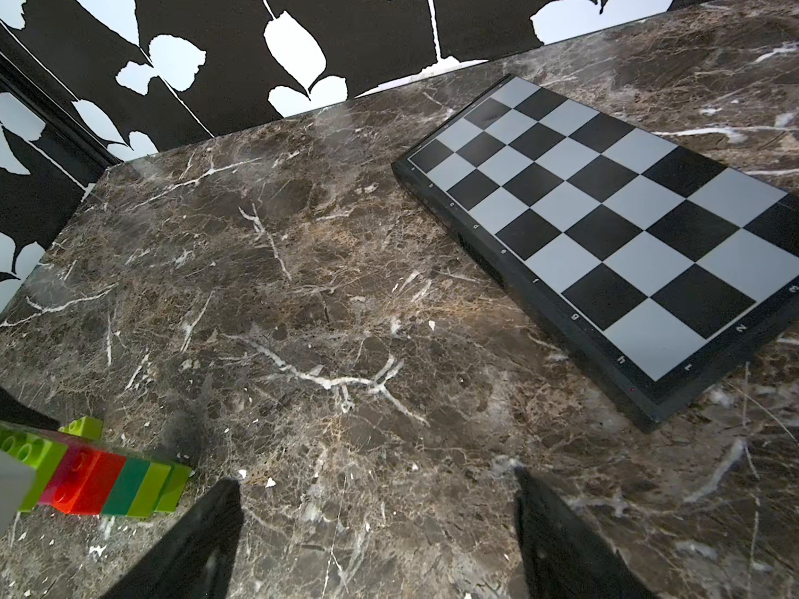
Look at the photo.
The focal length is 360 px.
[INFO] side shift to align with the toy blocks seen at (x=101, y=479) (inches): 7.0 left
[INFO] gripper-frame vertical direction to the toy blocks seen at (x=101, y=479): down
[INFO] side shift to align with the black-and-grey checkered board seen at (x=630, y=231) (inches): 6.3 right
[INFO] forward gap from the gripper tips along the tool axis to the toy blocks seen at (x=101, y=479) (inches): 3.6
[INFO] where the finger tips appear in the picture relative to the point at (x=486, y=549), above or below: above
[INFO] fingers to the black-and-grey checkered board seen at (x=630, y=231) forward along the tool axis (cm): 15.7
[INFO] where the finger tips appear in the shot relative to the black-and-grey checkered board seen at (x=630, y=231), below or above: below
